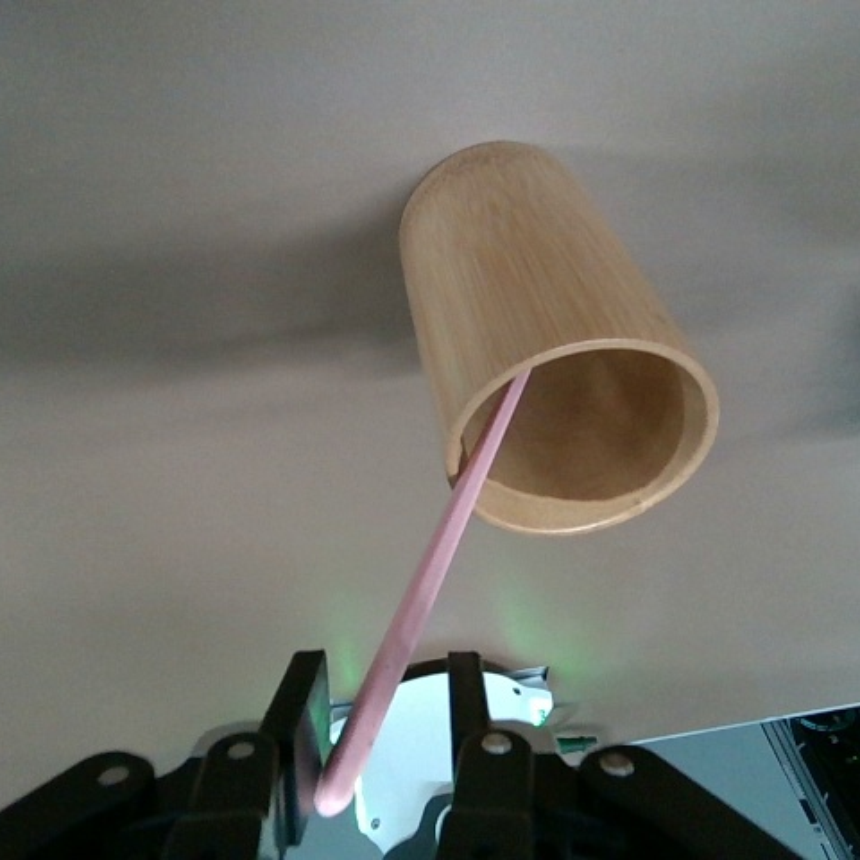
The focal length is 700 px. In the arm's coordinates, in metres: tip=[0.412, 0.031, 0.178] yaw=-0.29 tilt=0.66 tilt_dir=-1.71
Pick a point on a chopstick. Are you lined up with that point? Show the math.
Chopstick: pixel (416, 619)
Where the gripper would land, going straight down: (352, 282)
Gap right in the picture ≈ 0.008 m
Gap up in the picture ≈ 0.015 m (as if seen from straight overhead; perspective puts the point's pixel below the landing spot)
Picture right, in the arm's axes = (cos(yaw), sin(yaw)) = (cos(-0.29), sin(-0.29)) = (0.958, -0.286)
Picture up, in the arm's axes = (-sin(yaw), cos(yaw)) = (0.286, 0.958)
Move = gap right × picture right + gap up × picture up = 0.008 × (0.958, -0.286) + 0.015 × (0.286, 0.958) = (0.012, 0.012) m
Target = tip + move = (0.412, 0.031) + (0.012, 0.012) = (0.424, 0.043) m
Distance to move = √(0.012² + 0.012²) = 0.017 m
Lined up (within 0.02 m)? 0.017 < 0.02, so yes
